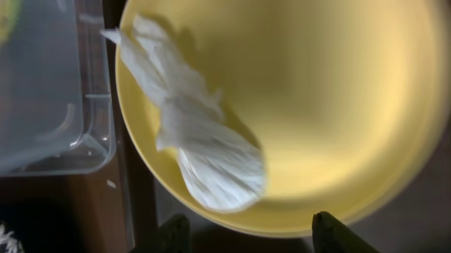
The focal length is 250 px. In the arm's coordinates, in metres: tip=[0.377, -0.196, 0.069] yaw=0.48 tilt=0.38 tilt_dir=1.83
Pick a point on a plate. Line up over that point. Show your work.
Plate: at (328, 67)
Spot straight below the gripper: (239, 187)
Gap right in the picture ≈ 0.056 m
Gap up in the picture ≈ 0.072 m
Picture right, in the arm's axes = (cos(yaw), sin(yaw)) = (cos(0.48), sin(0.48)) = (0.887, 0.462)
Picture up, in the arm's axes = (-sin(yaw), cos(yaw)) = (-0.462, 0.887)
Move = gap right · picture right + gap up · picture up = 0.056 · (0.887, 0.462) + 0.072 · (-0.462, 0.887) = (0.016, 0.090) m
Goal = tip + move = (0.377, -0.196) + (0.016, 0.090) = (0.393, -0.106) m
Length of the move = √(0.016² + 0.090²) = 0.091 m
Lined up to begin with (within 0.02 m)? 0.091 ≥ 0.02, so no
